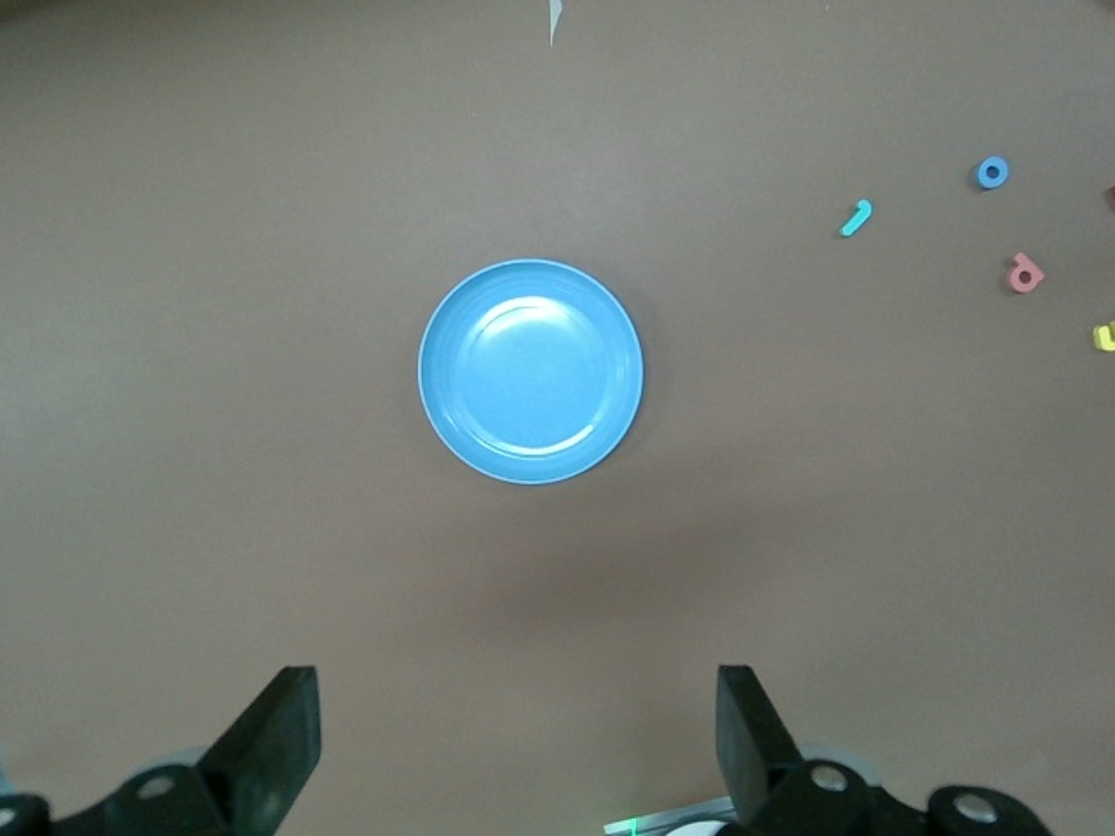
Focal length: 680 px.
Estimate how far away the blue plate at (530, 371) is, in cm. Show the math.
True size ≈ 19.8 cm
Edges: (531, 260), (531, 485)
Size in pixels = 485 - 260 = 225 px
Depth = focal length * true size / size in pixels = 680 * 19.8 / 225 = 59.8 cm
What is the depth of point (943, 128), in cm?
57.2
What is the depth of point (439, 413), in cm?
60.6
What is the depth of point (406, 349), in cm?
61.6
